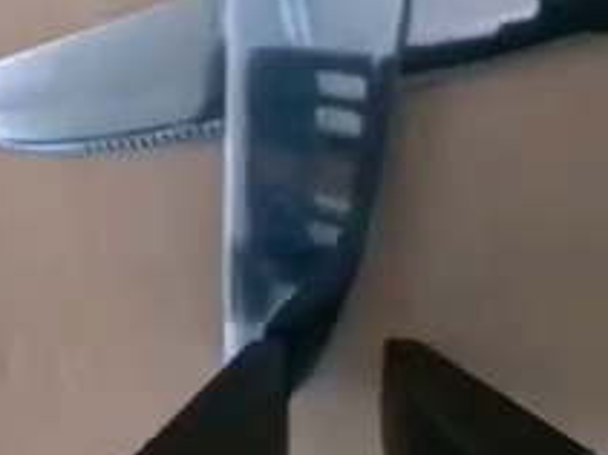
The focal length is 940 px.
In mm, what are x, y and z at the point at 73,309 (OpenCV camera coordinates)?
(-30, 10, 118)

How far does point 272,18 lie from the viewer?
9.6 cm

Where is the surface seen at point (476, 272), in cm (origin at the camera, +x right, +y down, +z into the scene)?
(1.9, 0.5, 10.3)

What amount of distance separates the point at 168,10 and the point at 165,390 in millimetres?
47

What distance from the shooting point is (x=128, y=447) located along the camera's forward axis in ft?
0.400

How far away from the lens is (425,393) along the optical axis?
0.090 meters

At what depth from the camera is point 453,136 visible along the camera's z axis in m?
0.099

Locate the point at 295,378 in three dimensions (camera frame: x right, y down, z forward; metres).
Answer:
(-0.001, 0.018, 0.109)

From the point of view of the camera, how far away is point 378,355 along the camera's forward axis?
109 millimetres

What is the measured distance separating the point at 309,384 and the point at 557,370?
29 millimetres

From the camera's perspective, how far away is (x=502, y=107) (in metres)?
0.097

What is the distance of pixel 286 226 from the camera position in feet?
0.335

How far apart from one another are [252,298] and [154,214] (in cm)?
1.6

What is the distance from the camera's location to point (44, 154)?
112 millimetres

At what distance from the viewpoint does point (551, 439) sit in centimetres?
7.9
